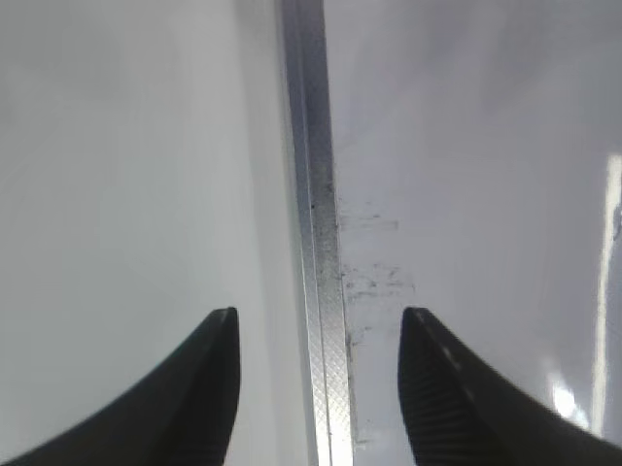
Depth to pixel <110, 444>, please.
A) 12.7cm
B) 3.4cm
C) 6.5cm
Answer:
C
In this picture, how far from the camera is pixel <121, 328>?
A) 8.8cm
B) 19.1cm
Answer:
B
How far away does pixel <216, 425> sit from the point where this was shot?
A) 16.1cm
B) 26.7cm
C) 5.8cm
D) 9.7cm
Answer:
D
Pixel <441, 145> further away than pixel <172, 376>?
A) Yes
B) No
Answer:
A
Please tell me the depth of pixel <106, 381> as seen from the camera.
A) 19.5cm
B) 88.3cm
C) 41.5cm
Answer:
A
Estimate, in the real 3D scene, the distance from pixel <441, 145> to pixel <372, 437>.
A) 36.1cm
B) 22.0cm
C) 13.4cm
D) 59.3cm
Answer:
C
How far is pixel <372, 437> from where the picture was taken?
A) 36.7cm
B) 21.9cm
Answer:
B
